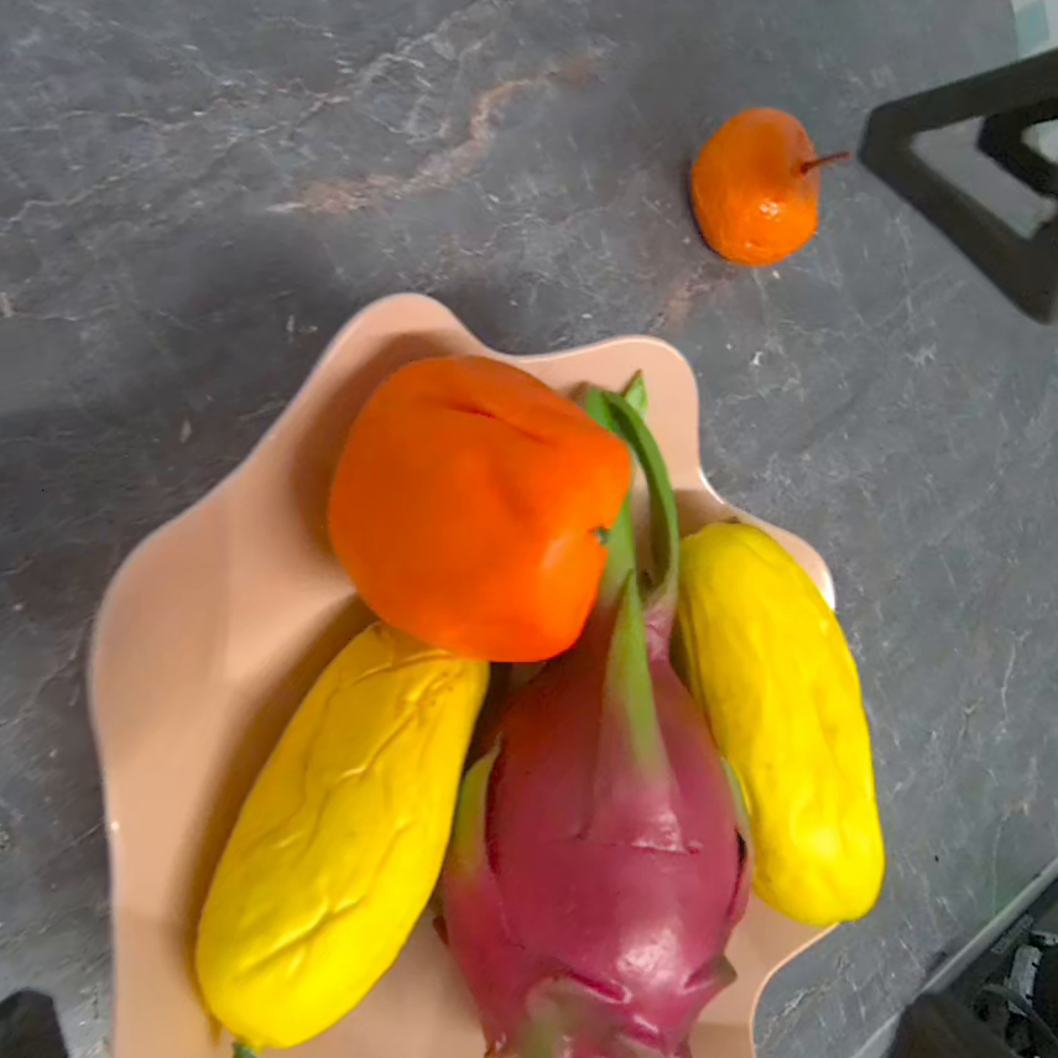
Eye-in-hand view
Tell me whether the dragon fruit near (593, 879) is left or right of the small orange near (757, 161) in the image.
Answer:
left
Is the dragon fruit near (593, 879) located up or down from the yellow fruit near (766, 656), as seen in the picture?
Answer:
down
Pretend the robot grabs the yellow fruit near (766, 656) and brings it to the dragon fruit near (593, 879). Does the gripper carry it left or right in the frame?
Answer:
left
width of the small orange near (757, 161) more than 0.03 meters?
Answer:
yes
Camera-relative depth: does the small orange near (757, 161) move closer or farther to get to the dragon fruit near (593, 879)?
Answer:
closer
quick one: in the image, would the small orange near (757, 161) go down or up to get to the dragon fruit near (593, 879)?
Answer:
down
